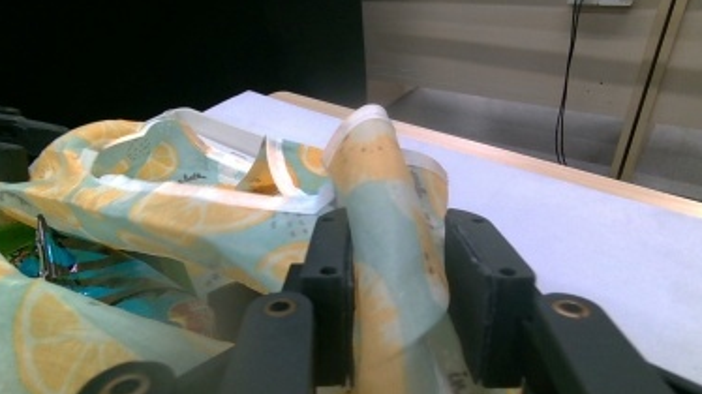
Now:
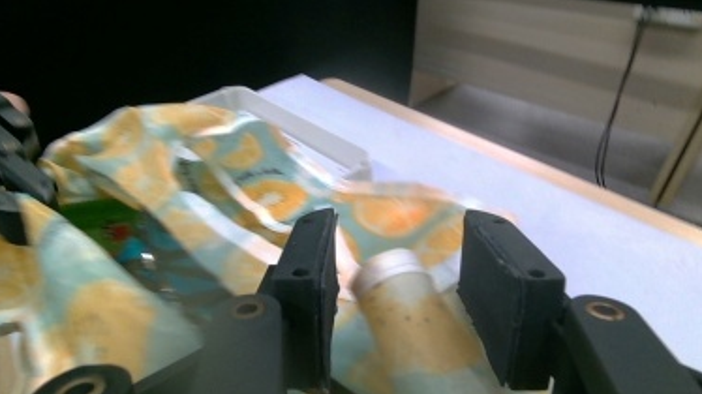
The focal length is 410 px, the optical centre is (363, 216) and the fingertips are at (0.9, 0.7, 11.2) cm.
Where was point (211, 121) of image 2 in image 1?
[122, 131]
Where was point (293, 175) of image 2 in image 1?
[218, 176]
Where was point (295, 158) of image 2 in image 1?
[216, 158]
